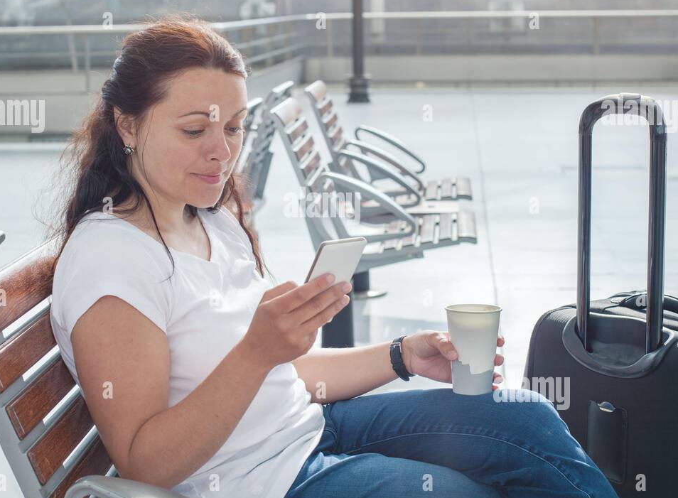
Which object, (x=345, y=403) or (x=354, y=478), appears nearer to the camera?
(x=354, y=478)

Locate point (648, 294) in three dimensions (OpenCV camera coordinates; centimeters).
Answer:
(62, 9, 205)

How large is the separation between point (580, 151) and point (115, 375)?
1.14 meters

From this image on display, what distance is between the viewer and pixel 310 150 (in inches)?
183

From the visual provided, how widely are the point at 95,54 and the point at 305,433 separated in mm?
10055

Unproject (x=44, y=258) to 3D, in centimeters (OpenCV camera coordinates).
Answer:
(-52, 2, 179)

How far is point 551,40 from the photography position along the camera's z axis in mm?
18751

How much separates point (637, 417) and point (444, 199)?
10.4ft

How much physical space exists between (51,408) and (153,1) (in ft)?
81.3

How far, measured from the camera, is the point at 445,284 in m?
5.12

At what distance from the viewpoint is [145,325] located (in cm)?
159

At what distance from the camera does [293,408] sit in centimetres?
185

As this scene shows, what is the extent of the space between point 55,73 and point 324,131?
916 centimetres

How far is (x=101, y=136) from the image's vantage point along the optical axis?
73.0 inches

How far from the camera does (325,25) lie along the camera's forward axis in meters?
18.8

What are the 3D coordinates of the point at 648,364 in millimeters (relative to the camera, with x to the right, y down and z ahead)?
(623, 232, 2073)

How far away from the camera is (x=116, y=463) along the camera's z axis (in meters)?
1.60

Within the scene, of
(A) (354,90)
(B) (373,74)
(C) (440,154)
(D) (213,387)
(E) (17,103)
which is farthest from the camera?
(B) (373,74)

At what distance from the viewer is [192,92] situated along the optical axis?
5.90 feet

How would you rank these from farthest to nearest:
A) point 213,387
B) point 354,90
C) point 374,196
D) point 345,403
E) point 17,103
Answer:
point 354,90 > point 17,103 > point 374,196 > point 345,403 > point 213,387

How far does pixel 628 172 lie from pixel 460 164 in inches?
55.3

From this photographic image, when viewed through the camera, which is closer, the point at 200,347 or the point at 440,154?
the point at 200,347

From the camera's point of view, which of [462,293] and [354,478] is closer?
[354,478]
